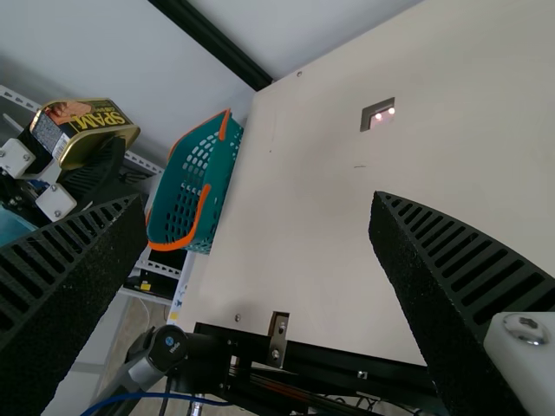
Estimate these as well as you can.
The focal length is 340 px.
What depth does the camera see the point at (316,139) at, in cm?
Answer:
Approx. 66.2cm
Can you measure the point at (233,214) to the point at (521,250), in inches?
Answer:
Approx. 21.4in
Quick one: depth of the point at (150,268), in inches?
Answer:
Approx. 52.1in
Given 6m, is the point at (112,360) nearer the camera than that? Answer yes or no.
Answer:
Yes
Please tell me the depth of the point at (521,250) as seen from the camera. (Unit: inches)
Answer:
Approx. 13.9in
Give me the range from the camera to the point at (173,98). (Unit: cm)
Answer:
Approx. 108.7cm
